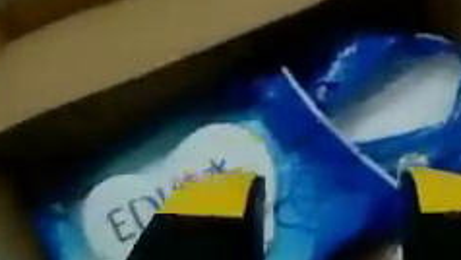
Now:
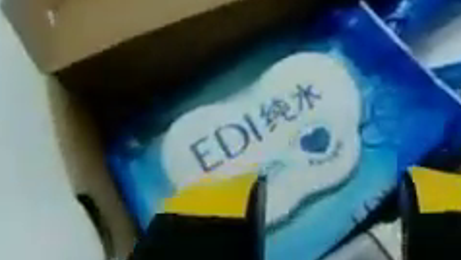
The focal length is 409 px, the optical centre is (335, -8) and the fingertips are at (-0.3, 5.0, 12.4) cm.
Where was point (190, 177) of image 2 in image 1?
[107, 245]
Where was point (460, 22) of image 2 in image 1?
[404, 81]
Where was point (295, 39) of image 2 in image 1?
[210, 110]
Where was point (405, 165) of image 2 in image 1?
[322, 249]
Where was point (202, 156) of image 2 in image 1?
[117, 225]
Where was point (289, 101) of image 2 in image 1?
[201, 176]
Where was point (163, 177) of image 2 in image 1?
[85, 242]
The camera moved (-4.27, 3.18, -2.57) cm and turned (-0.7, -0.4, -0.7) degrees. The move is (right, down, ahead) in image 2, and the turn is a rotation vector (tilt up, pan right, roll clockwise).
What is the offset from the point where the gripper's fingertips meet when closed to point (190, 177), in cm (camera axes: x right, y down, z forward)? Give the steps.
Same point in image 1: (107, 245)
Lens distortion: too large to triangulate
Estimated depth ≈ 18.2 cm
Right of the camera ≈ -7.3 cm
Down from the camera ≈ 9.3 cm
Offset = (right, down, depth) - fingertips = (-7.3, 9.3, 18.2) - (-0.3, 5.0, 12.4) = (-7.0, 4.3, 5.8) cm
Would closing now pinch that exact spot? no
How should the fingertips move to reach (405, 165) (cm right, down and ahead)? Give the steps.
Same point in image 1: (322, 249)
Lens distortion: too large to triangulate
Estimated depth ≈ 19.4 cm
Right of the camera ≈ 3.6 cm
Down from the camera ≈ 8.9 cm
Offset = (right, down, depth) - fingertips = (3.6, 8.9, 19.4) - (-0.3, 5.0, 12.4) = (3.9, 3.9, 7.0) cm
Would closing now pinch that exact spot? no
